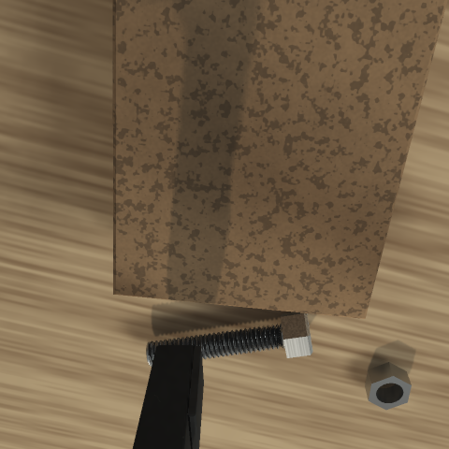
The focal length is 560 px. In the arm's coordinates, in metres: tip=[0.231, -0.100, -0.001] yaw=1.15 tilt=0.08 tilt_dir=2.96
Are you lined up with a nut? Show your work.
Nut: at (389, 393)
Going straight down, the gripper lands at: (332, 280)
Error right in the image ~ 0.021 m
Error up in the image ~ -0.043 m
Image right, in the arm's axes = (cos(yaw), sin(yaw)) = (cos(1.15), sin(1.15)) = (0.408, 0.913)
Image up, in the arm's axes = (-sin(yaw), cos(yaw)) = (-0.913, 0.408)
Move = error right * image right + error up * image up = 0.021 * (0.408, 0.913) + (-0.043) * (-0.913, 0.408) = (0.048, 0.002) m
Goal = tip + move = (0.231, -0.100) + (0.048, 0.002) = (0.279, -0.098) m
Length of the move = sqrt(0.048**2 + 0.002**2) = 0.048 m
Lined up (within 0.02 m)? 0.048 >= 0.02, so no
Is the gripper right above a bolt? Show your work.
Bolt: at (250, 340)
Going straight down, the gripper lands at: (332, 280)
Error right in the image ~ -0.025 m
Error up in the image ~ -0.015 m
Image right, in the arm's axes = (cos(yaw), sin(yaw)) = (cos(1.15), sin(1.15)) = (0.408, 0.913)
Image up, in the arm's axes = (-sin(yaw), cos(yaw)) = (-0.913, 0.408)
Move = error right * image right + error up * image up = -0.025 * (0.408, 0.913) + (-0.015) * (-0.913, 0.408) = (0.003, -0.029) m
Goal = tip + move = (0.231, -0.100) + (0.003, -0.029) = (0.234, -0.129) m
Length of the move = sqrt(0.003**2 + (-0.029)**2) = 0.029 m
Lined up (within 0.02 m)? 0.029 >= 0.02, so no
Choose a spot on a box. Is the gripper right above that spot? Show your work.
Box: at (263, 146)
Going straight down, the gripper lands at: (332, 280)
Error right in the image ~ -0.021 m
Error up in the image ~ 0.053 m
Image right, in the arm's axes = (cos(yaw), sin(yaw)) = (cos(1.15), sin(1.15)) = (0.408, 0.913)
Image up, in the arm's axes = (-sin(yaw), cos(yaw)) = (-0.913, 0.408)
Move = error right * image right + error up * image up = -0.021 * (0.408, 0.913) + 0.053 * (-0.913, 0.408) = (-0.057, 0.002) m
Goal = tip + move = (0.231, -0.100) + (-0.057, 0.002) = (0.174, -0.098) m
Length of the move = sqrt((-0.057)**2 + 0.002**2) = 0.057 m
Lined up (within 0.02 m)? 0.057 >= 0.02, so no
